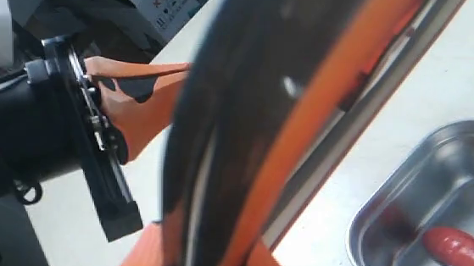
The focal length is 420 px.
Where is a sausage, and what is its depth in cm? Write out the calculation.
Pixel: (448, 245)
Endpoints: (445, 264), (465, 232)
Span in pixels = sqrt((465 - 445)^2 + (264 - 232)^2) = 38 px
Real span: about 2.8 cm
Distance = focal length * real span / span in pixels = 420 * 2.8 / 38 = 30.9 cm
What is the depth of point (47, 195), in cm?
80.6
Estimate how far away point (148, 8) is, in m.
1.584
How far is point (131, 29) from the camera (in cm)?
177.8
